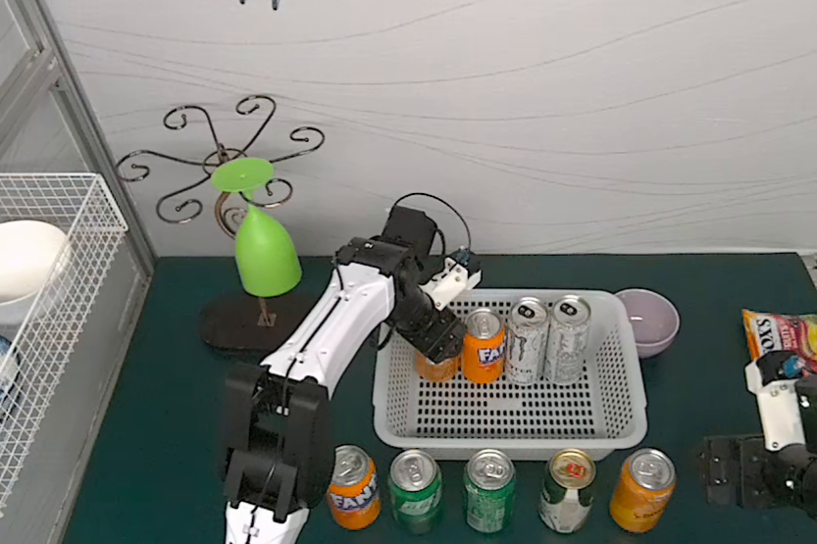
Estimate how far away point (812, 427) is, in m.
0.587
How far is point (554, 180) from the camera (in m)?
1.187
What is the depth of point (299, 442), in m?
0.630
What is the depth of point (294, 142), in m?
0.925
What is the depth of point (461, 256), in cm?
95.5
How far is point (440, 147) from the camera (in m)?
1.122
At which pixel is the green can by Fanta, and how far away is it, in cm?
(490, 472), 86.3 cm
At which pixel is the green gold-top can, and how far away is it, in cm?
(566, 503), 86.6 cm
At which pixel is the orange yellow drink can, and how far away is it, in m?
(645, 480), 0.875 m
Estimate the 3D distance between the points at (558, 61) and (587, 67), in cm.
4.1
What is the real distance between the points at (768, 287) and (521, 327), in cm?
51.0
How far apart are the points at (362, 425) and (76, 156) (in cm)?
59.6
